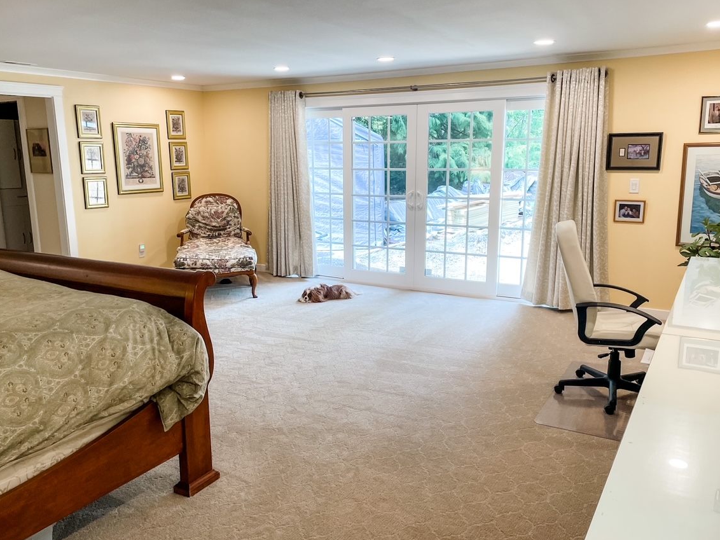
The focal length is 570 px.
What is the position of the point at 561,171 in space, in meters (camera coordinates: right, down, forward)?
(1.81, -0.88, 5.12)

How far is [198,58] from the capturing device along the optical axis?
4968mm

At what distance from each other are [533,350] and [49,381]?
3.34 m

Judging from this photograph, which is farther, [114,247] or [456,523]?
[114,247]

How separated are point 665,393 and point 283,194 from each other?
5625 mm

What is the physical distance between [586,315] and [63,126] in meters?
5.24

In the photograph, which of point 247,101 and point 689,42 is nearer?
point 689,42

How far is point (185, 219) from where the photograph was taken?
22.8ft

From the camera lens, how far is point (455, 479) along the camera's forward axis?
2.57m

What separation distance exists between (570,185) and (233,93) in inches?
164

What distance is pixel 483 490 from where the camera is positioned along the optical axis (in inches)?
97.6

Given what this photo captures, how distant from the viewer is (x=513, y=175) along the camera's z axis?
5.50m

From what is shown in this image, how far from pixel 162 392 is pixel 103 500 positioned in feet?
2.05

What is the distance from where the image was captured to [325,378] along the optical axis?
377cm

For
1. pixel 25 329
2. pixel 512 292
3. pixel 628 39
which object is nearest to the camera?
pixel 25 329

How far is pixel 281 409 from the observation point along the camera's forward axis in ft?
10.8

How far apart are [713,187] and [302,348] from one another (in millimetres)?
3533

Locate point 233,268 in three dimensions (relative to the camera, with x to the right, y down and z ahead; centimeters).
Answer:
(-131, -2, 595)

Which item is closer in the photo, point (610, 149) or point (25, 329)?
point (25, 329)

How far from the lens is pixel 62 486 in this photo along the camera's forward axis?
1.96 metres

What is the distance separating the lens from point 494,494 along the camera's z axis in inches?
96.5

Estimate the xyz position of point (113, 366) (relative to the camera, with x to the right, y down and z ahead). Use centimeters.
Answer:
(-88, 34, 203)

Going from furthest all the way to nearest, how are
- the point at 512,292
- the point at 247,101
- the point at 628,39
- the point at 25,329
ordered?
1. the point at 247,101
2. the point at 512,292
3. the point at 628,39
4. the point at 25,329
